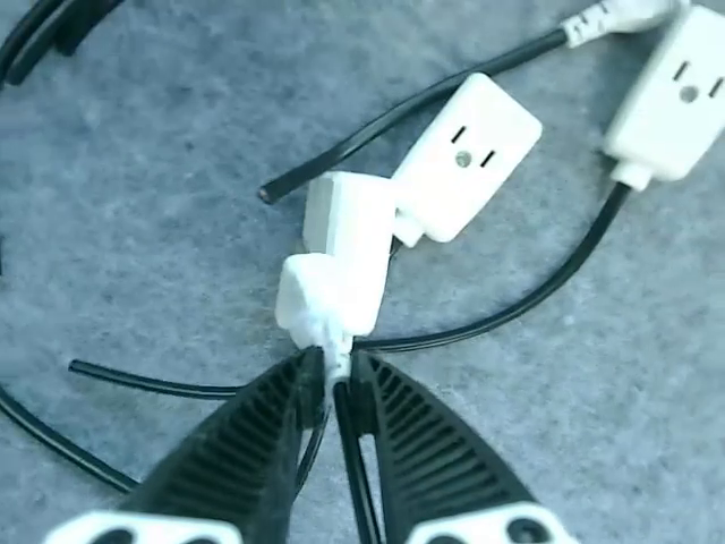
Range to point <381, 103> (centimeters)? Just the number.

17.6

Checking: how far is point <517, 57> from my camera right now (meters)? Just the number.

0.178

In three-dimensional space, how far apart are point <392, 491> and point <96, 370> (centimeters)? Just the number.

12.6

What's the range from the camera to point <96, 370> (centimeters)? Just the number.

16.9

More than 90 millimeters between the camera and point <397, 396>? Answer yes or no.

Yes

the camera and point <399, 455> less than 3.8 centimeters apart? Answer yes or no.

No

